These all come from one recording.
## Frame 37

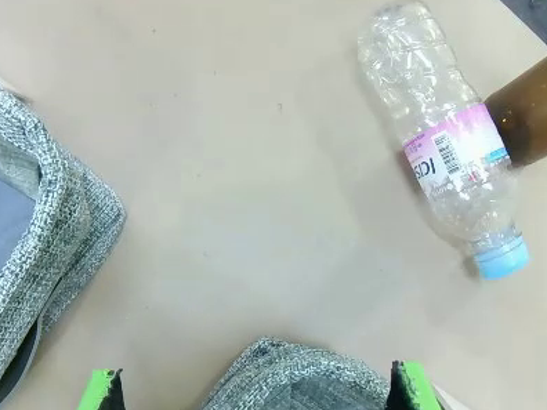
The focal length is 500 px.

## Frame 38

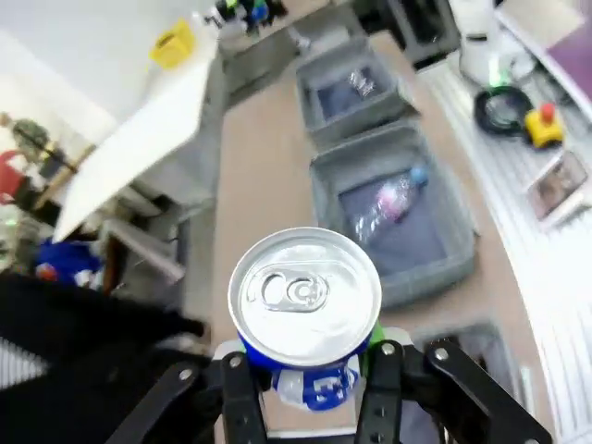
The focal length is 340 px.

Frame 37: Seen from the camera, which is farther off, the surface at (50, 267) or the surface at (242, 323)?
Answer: The surface at (242, 323)
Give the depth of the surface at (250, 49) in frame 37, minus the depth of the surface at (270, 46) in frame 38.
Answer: -268.3 cm
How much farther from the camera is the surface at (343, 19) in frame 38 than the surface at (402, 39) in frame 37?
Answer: 154.8 cm
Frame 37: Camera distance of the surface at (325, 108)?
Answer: 30.0 cm
